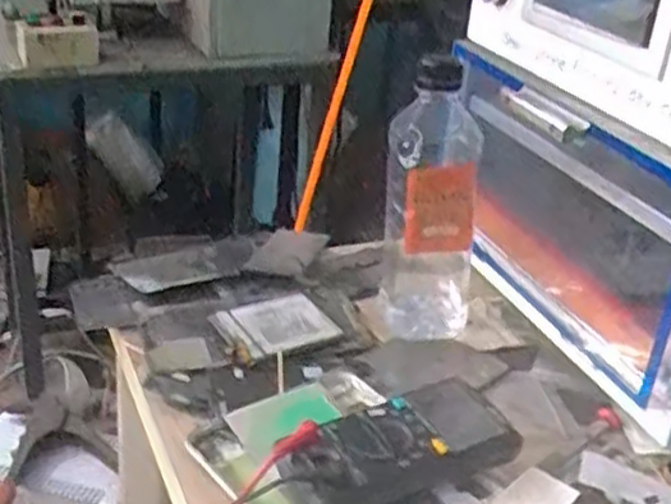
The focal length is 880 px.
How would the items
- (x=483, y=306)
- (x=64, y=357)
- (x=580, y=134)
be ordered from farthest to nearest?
(x=64, y=357) → (x=483, y=306) → (x=580, y=134)

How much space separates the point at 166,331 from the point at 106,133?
1.51 meters

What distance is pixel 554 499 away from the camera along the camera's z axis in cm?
46.4

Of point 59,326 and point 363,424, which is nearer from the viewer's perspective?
point 363,424

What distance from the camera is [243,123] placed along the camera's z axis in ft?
5.20

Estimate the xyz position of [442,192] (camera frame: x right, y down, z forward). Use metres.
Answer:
(0.072, -0.040, 0.597)

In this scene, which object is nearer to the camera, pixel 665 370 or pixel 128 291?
pixel 665 370

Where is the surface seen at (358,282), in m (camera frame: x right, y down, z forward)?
(0.018, 0.023, 0.690)

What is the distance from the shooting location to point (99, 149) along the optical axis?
7.068 ft

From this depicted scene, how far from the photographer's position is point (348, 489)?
0.45m

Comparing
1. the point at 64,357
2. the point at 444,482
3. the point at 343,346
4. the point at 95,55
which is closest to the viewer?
the point at 444,482

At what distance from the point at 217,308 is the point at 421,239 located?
0.15 m

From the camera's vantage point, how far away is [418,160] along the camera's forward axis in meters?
0.58

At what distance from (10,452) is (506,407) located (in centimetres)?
63.0

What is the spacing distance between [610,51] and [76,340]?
144.1cm

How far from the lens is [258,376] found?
1.823 ft

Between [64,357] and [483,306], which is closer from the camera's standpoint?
[483,306]

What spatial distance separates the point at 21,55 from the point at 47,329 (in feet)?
2.44

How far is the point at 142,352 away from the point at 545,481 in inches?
10.97

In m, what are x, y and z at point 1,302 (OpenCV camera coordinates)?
(-0.708, 0.107, 1.847)

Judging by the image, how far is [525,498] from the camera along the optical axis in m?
0.47

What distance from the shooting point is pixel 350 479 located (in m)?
0.45

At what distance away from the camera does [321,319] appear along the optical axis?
62.0 centimetres
